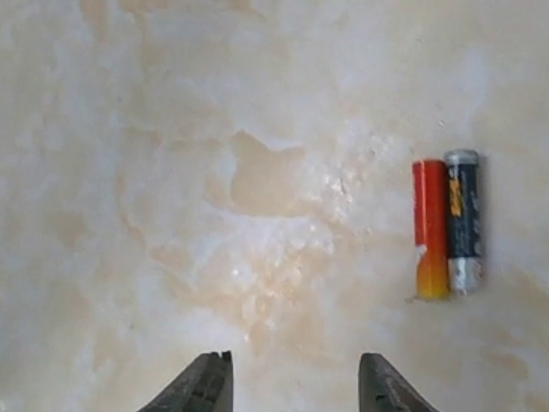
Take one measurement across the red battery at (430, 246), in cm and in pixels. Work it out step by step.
Physical span ≈ 4.2 cm
Edges: (429, 159), (432, 298)
Span in the image = √((432 - 429)² + (298 - 159)²) = 139 px
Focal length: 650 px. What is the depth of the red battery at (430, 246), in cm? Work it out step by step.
Depth = focal length · physical span / span in the image = 650 · 4.2 / 139 = 19.6 cm
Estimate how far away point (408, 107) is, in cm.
21.0
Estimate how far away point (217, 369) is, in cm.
13.0
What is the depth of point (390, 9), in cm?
21.4
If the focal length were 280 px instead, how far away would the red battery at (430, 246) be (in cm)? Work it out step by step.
Depth = focal length · physical span / span in the image = 280 · 4.2 / 139 = 8.5 cm
